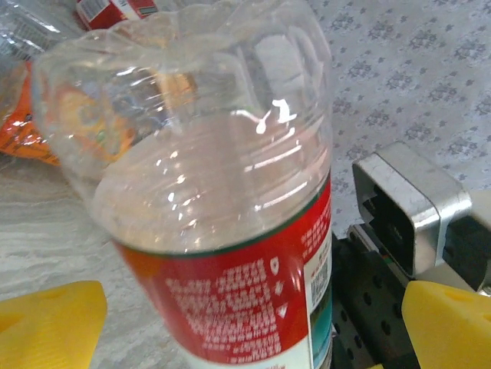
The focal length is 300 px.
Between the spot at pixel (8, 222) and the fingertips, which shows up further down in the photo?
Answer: The fingertips.
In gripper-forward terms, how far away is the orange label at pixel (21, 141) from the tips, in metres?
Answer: About 0.118 m.
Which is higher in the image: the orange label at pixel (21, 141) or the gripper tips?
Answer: The orange label at pixel (21, 141).
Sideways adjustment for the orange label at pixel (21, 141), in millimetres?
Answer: Left: 153 mm.
